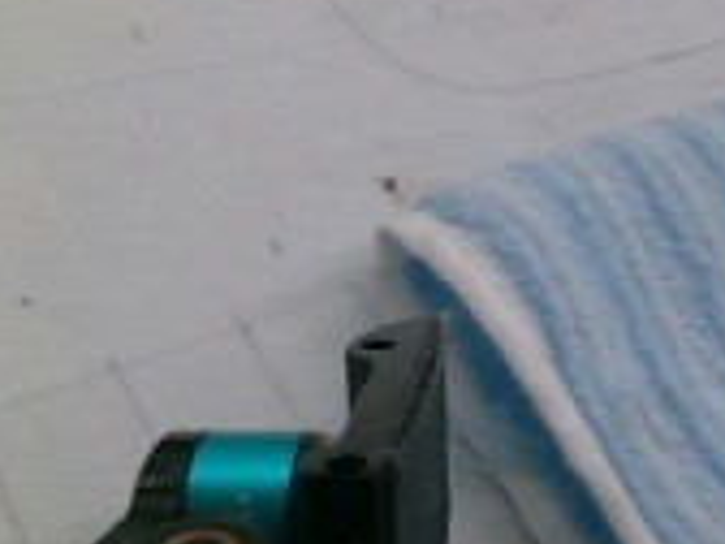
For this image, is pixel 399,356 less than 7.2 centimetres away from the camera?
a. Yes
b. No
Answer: b. No
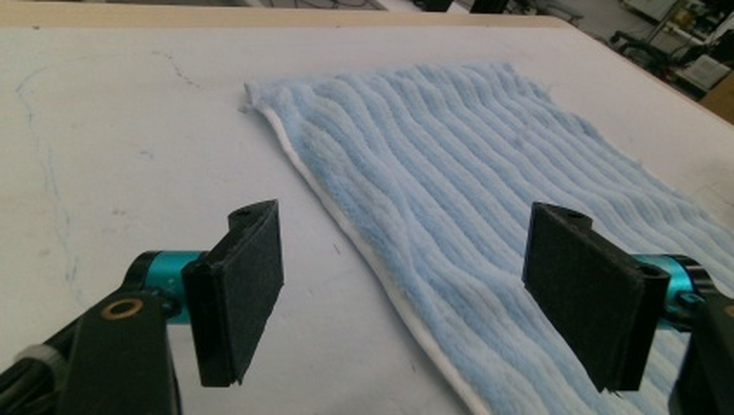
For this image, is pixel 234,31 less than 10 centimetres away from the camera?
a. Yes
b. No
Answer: b. No
